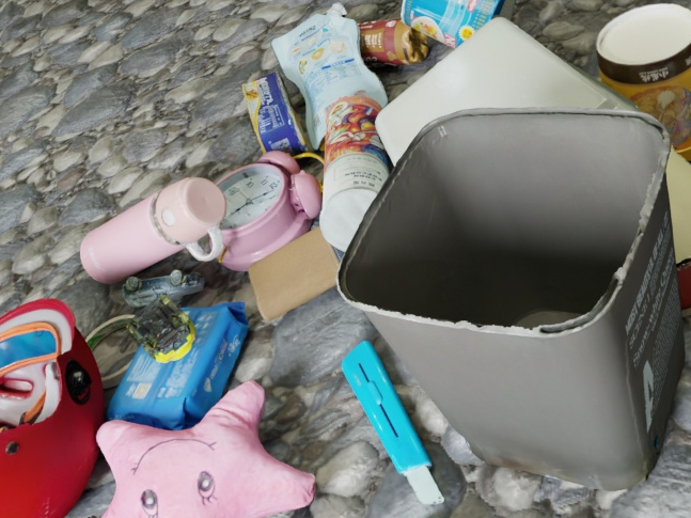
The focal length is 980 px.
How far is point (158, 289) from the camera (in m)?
1.013
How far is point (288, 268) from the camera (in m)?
0.961
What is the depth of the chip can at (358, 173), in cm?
100.7
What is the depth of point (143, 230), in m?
0.997
